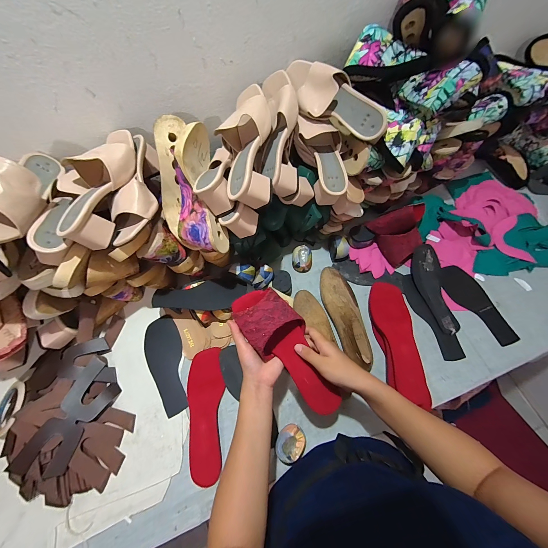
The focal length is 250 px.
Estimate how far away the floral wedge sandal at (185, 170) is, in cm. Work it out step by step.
Opposite edges: (173, 115), (200, 251)
Physical span ~ 26.8 cm
Apparent span = sqrt((200 - 173)**2 + (251 - 115)**2) = 139 px
Depth = focal length * physical span / apparent span = 250 * 26.8 / 139 = 48.2 cm
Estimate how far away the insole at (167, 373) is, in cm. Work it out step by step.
Opposite edges: (160, 317), (170, 418)
Physical span ~ 22.5 cm
Apparent span = sqrt((170 - 160)**2 + (418 - 317)**2) = 101 px
Depth = focal length * physical span / apparent span = 250 * 22.5 / 101 = 55.7 cm
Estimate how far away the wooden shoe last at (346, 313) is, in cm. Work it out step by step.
Opposite edges: (324, 268), (369, 371)
Physical span ~ 24.9 cm
Apparent span = sqrt((369 - 324)**2 + (371 - 268)**2) = 112 px
Depth = focal length * physical span / apparent span = 250 * 24.9 / 112 = 55.6 cm
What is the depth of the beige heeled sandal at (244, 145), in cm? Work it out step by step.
Opposite edges: (252, 84), (251, 207)
Physical span ~ 22.4 cm
Apparent span = sqrt((252 - 251)**2 + (207 - 84)**2) = 123 px
Depth = focal length * physical span / apparent span = 250 * 22.4 / 123 = 45.5 cm
